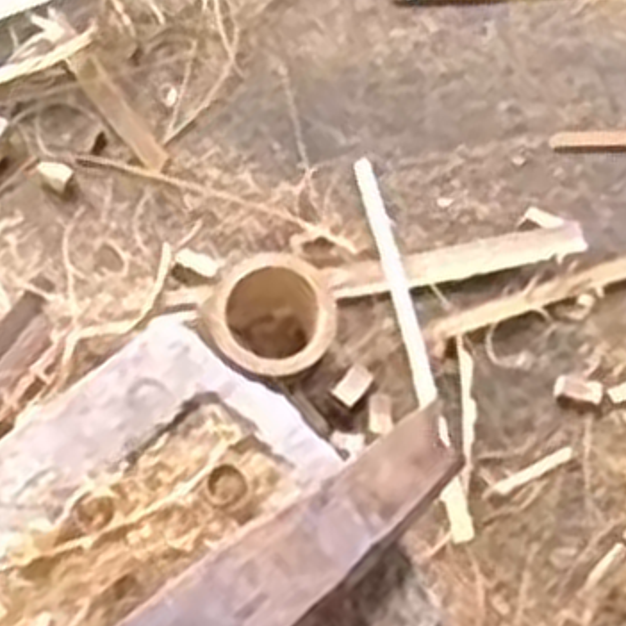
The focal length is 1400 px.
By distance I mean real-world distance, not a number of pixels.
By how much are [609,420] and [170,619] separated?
0.950ft

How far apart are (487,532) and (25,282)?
0.889ft

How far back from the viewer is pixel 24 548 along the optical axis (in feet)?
1.978

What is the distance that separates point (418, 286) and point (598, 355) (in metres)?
0.103

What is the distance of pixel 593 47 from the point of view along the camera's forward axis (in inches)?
34.87

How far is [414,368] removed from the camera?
0.746 m

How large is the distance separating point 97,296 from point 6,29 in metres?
0.183

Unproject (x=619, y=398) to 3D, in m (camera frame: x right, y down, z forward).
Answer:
(0.162, 0.044, 0.763)

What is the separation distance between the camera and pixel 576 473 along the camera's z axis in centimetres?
74.2

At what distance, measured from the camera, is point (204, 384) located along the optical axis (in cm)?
64.6

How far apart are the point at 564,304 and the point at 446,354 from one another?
79 mm

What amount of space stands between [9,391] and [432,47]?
35.0 cm

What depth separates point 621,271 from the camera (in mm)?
798

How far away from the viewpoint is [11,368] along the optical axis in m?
0.718

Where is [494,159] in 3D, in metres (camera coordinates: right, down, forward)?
(0.109, -0.092, 0.843)

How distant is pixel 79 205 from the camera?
0.798 metres

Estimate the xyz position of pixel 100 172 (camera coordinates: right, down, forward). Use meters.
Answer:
(-0.123, -0.081, 0.808)

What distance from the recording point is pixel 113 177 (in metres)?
0.807
